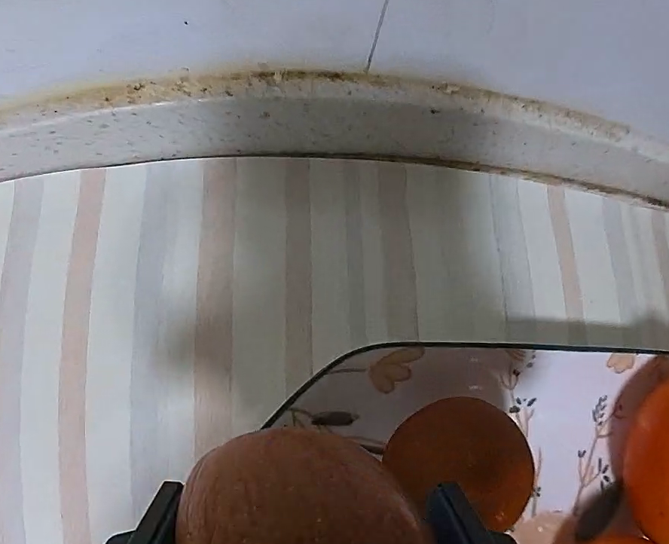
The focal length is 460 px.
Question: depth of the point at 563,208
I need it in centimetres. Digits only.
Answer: 23.3

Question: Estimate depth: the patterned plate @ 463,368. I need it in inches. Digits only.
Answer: 6.8

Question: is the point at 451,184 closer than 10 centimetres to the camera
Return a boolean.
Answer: false

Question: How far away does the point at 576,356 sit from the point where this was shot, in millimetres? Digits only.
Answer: 178

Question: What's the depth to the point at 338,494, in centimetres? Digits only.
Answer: 8.2

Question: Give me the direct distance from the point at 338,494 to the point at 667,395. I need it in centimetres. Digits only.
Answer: 15.4

